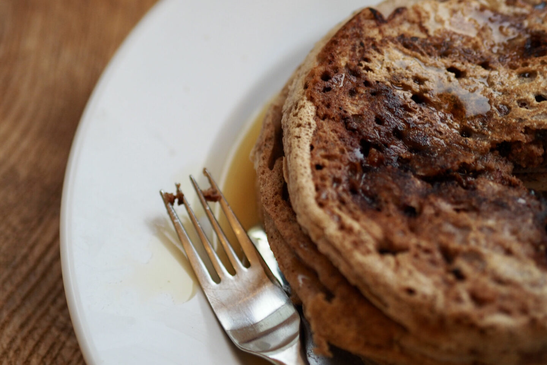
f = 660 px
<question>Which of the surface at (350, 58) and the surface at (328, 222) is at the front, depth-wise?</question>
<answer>The surface at (328, 222).</answer>
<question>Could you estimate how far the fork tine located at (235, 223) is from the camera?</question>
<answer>Around 26.7 centimetres.</answer>
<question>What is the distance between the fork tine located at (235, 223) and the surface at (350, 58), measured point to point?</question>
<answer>Around 8.1 centimetres.</answer>
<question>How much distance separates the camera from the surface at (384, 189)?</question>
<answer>Around 22.9 centimetres.</answer>
